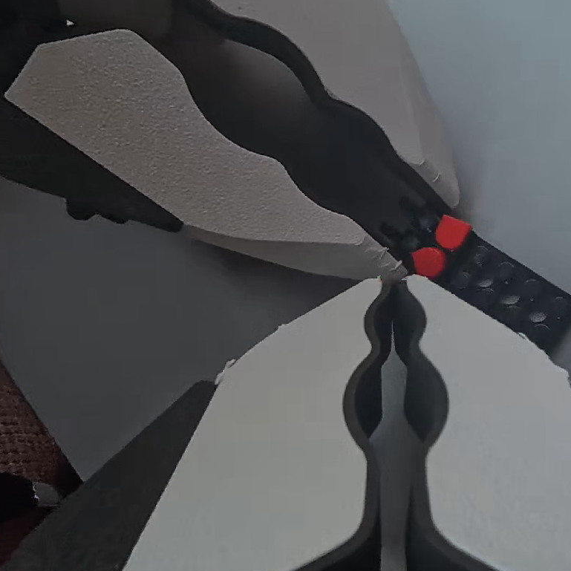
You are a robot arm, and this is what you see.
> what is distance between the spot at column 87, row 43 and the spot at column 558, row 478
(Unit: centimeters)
Just about 11.9 cm.
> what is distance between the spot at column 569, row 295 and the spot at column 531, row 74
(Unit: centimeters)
Just about 6.4 cm.
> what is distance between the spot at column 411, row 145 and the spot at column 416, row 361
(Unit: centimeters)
Just about 6.0 cm.
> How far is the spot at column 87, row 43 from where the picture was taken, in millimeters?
132 mm, roughly.
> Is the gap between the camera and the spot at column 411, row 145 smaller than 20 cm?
yes
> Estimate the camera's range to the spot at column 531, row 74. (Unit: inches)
It's about 6.2 in away.
